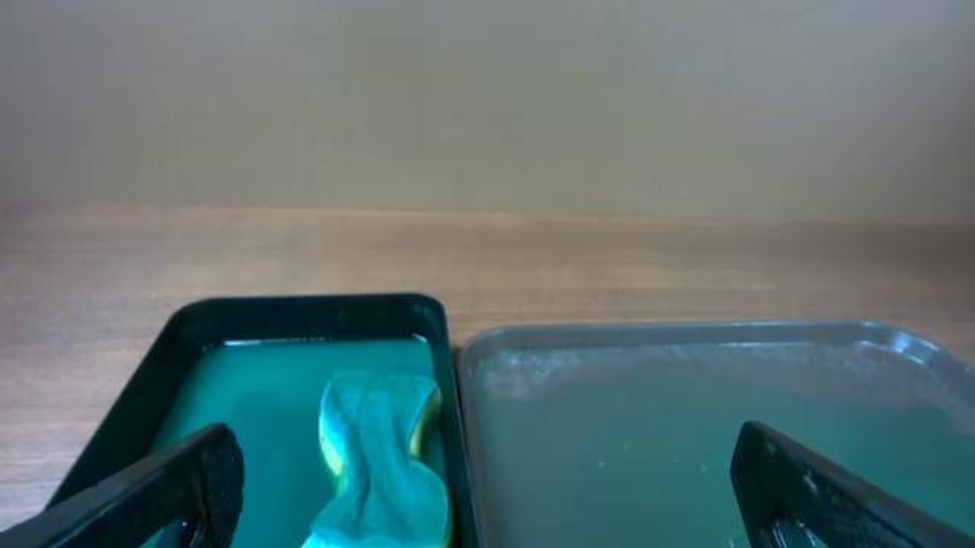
In the end effector's own frame, reaching the sponge takes a move of 5 centimetres to the left, 13 centimetres down and 9 centimetres forward.
Measured against the claw, the tray at (607, 405) lies right.
